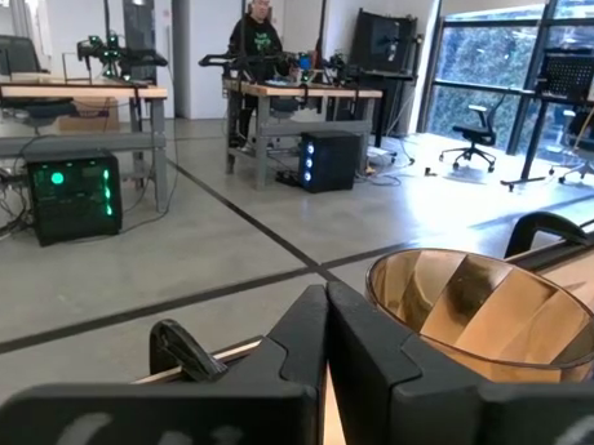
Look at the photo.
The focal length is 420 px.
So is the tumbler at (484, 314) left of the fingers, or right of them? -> Right
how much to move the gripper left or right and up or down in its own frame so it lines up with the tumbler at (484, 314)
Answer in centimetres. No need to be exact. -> Right 9 cm; down 5 cm
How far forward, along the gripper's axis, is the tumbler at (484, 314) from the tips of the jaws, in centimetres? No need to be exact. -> ~8 cm
